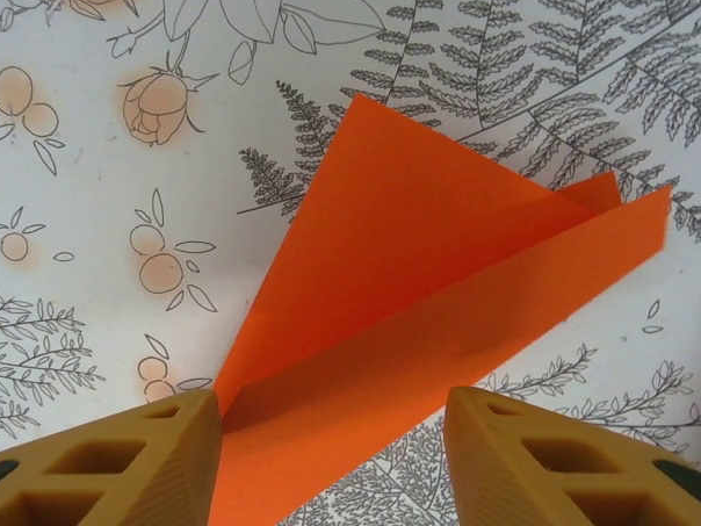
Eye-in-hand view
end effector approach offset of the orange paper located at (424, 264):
3.1 cm
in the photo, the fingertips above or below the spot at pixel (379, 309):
below
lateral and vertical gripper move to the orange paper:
right 2.3 cm / up 1.8 cm
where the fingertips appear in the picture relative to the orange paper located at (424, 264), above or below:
below
